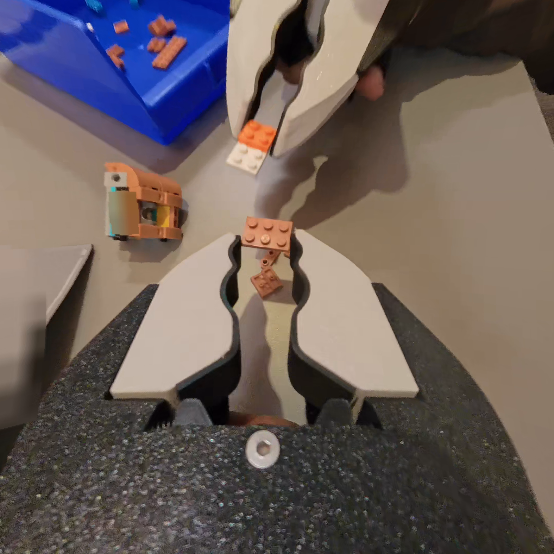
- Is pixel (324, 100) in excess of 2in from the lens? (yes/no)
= Yes
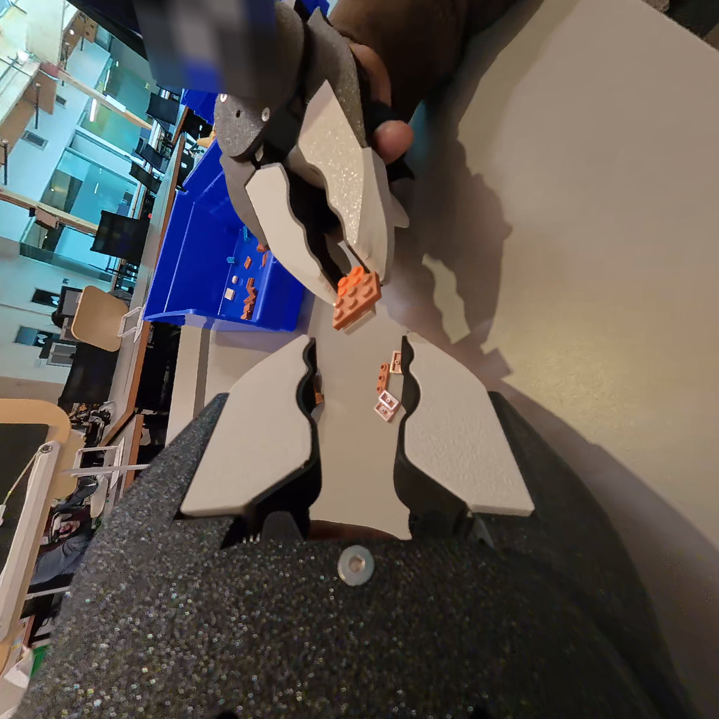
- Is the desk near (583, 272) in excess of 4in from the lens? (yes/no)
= Yes
